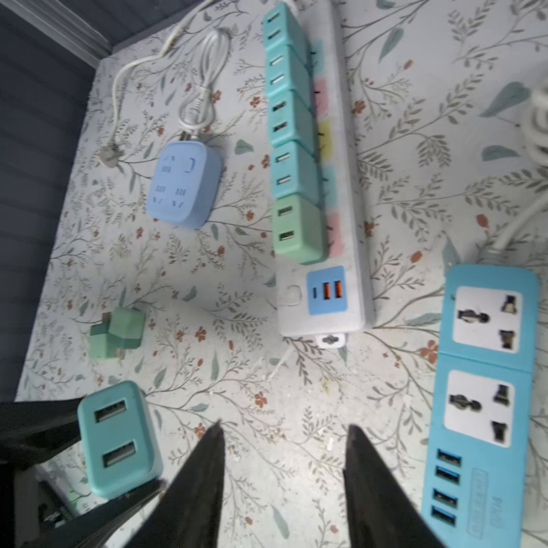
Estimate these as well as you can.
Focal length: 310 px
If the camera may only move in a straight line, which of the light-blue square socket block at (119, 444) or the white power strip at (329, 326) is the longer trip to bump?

The white power strip.

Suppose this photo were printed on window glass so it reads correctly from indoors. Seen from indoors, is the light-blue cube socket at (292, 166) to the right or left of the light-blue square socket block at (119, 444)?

Right.

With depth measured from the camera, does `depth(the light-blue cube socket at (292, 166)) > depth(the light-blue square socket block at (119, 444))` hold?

Yes.

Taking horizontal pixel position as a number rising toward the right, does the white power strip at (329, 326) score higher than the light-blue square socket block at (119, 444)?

Yes.

